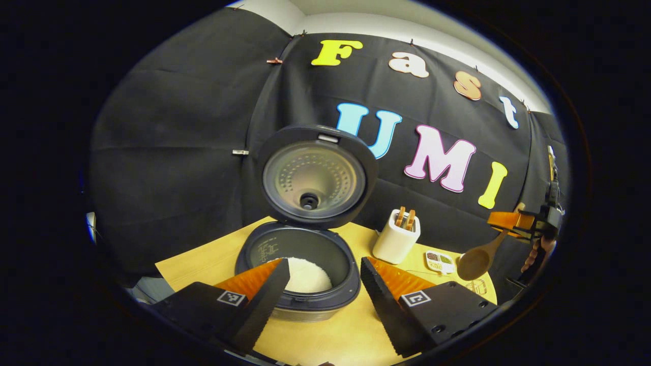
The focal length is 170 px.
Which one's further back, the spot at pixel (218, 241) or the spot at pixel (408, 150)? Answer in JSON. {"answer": "spot at pixel (408, 150)"}
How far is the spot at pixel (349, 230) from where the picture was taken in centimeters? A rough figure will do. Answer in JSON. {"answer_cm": 69}
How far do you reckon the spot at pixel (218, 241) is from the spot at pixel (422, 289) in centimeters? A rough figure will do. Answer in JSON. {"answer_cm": 55}
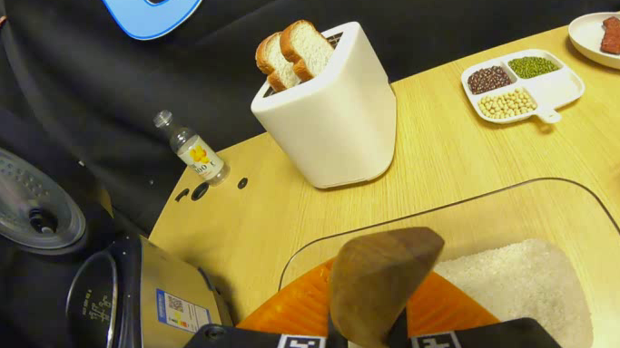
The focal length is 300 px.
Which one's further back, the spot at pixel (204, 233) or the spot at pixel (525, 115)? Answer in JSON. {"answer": "spot at pixel (204, 233)"}
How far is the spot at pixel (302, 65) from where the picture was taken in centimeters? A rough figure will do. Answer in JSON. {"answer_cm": 30}
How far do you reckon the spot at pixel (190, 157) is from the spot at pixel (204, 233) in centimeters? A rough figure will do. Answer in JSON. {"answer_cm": 17}
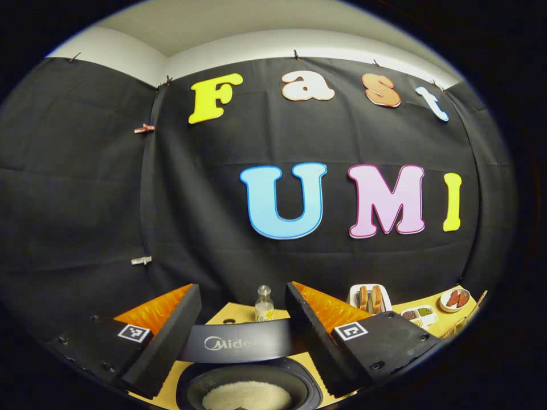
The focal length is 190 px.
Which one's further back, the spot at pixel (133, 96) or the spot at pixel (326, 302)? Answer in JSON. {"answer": "spot at pixel (133, 96)"}
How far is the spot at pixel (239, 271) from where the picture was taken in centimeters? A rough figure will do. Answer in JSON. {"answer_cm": 67}
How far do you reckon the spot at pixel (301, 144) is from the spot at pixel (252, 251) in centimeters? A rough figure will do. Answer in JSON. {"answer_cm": 50}
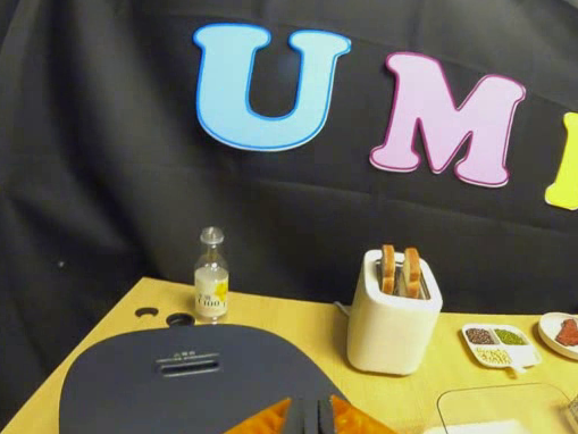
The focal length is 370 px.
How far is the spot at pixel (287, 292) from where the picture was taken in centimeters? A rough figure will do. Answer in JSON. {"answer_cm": 81}
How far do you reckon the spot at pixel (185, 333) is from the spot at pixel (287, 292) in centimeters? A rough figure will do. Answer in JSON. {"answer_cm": 51}
